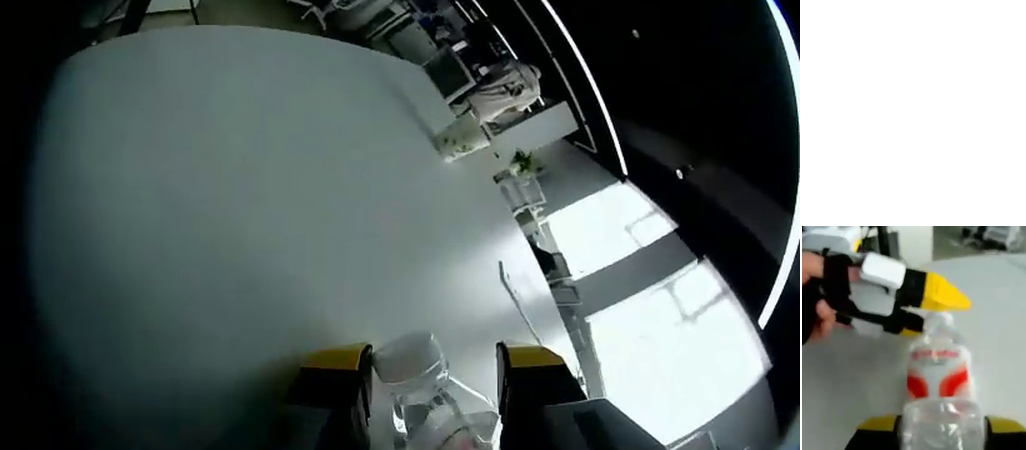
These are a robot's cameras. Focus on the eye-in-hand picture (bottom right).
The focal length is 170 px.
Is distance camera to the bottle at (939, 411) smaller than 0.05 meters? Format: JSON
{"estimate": false}
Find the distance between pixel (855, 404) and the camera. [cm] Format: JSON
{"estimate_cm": 15.8}
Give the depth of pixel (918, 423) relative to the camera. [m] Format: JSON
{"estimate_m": 0.085}
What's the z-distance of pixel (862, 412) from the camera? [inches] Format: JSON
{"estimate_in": 6.0}
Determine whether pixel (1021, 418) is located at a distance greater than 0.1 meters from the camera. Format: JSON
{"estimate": true}
